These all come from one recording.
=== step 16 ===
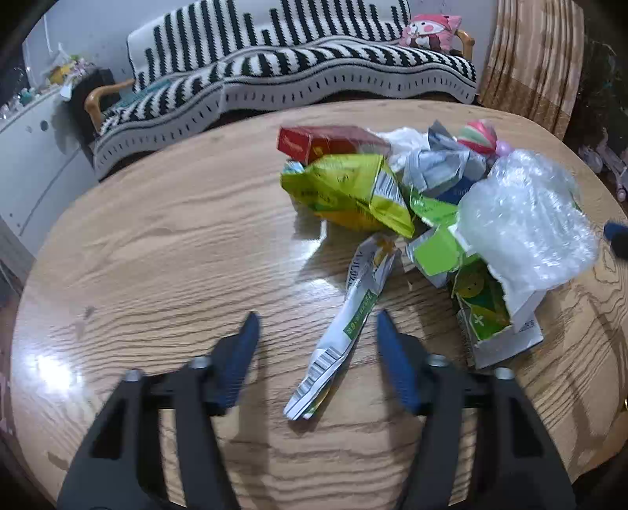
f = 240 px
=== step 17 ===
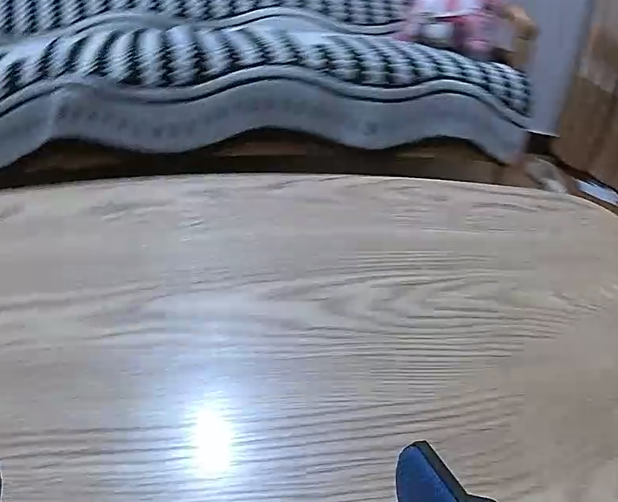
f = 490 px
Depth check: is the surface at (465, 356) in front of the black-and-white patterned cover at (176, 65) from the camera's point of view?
Yes
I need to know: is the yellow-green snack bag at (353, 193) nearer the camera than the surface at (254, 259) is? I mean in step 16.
Yes
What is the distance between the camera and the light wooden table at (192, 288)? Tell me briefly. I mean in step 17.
Around 0.329 m.
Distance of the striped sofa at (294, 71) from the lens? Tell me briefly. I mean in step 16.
0.609 m from the camera.
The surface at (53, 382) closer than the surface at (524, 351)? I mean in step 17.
Yes
